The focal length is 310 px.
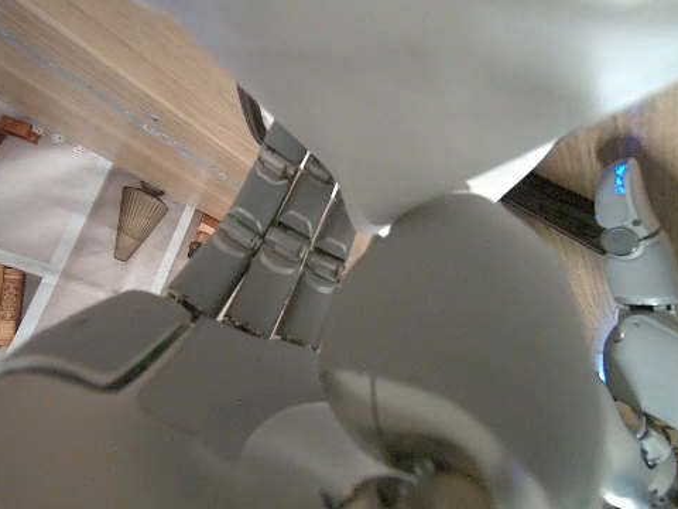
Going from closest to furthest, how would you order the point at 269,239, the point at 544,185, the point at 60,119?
1. the point at 269,239
2. the point at 544,185
3. the point at 60,119

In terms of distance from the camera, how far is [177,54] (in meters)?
0.19

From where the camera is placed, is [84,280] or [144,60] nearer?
[144,60]

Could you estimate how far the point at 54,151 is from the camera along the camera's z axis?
45.5 centimetres

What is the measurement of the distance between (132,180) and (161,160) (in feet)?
0.62

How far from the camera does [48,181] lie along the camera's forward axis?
454 millimetres

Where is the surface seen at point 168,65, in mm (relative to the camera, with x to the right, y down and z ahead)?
(-113, -114, 202)

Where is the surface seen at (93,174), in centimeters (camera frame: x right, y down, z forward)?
(-40.6, -12.1, 49.2)

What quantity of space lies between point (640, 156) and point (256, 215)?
0.17m

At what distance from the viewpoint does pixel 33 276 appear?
451 millimetres

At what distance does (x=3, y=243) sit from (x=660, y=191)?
2.300 ft

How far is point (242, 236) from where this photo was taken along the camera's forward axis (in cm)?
9.0

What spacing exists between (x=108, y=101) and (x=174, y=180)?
17.9 centimetres

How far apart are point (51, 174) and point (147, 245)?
0.17 metres

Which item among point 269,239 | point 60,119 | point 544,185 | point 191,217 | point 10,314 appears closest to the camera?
point 269,239

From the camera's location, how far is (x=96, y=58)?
22.5cm

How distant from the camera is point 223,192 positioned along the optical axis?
1.415 ft

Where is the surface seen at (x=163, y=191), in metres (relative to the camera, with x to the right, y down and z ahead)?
(-0.326, -0.107, 0.558)

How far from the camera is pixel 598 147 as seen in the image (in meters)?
0.16

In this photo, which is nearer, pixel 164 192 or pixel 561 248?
pixel 561 248

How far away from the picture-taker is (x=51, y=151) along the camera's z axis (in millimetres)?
453

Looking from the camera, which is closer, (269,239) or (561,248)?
(269,239)

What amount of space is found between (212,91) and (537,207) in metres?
0.22
